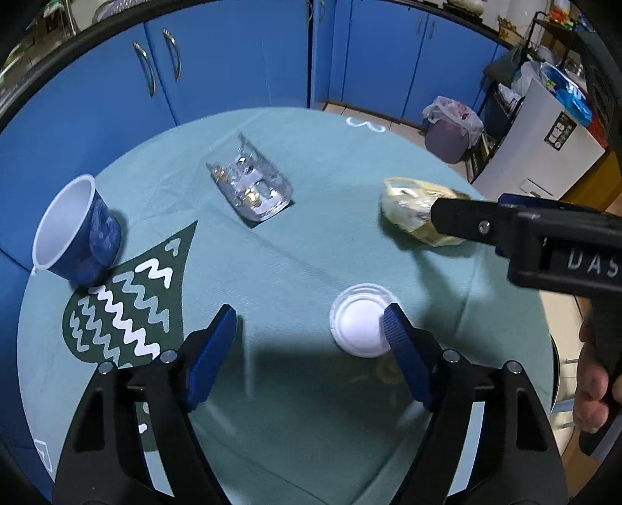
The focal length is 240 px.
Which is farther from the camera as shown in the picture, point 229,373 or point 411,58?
point 411,58

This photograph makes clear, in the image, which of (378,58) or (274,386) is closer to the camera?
(274,386)

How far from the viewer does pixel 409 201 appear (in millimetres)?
120

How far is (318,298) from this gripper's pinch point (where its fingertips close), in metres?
0.009

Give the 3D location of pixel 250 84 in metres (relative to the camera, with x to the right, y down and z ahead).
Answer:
(-0.164, -0.454, 0.529)

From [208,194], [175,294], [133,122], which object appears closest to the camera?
[175,294]

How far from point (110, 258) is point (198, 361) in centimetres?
13.8

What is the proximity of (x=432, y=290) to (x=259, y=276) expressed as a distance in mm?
108

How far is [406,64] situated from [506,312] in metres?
1.304

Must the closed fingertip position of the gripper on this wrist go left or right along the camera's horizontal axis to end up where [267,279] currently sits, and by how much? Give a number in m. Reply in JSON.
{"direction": "left", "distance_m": 0.025}

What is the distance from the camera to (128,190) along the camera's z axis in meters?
0.179

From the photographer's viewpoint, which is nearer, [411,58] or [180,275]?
[180,275]

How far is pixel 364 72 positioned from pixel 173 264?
137.4 centimetres

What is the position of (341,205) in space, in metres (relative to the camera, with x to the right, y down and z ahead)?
(0.022, -0.031, 0.167)

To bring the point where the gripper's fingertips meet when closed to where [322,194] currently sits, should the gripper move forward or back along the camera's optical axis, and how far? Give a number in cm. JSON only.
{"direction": "forward", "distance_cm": 4.1}

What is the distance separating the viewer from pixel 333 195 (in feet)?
0.561

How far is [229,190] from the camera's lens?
162mm

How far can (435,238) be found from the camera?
0.445 ft

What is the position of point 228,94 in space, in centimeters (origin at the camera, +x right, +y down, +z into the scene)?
(-19.9, -37.3, 46.6)

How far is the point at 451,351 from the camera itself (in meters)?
0.073

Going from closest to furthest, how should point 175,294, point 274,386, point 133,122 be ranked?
point 274,386, point 175,294, point 133,122

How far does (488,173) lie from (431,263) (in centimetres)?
91.7

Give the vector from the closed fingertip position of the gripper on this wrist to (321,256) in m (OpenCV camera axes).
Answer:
(0.007, -0.031, 0.017)

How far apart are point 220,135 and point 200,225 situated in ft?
0.371

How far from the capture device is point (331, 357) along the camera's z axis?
0.390ft

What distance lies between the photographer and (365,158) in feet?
0.633

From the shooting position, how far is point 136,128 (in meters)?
0.279
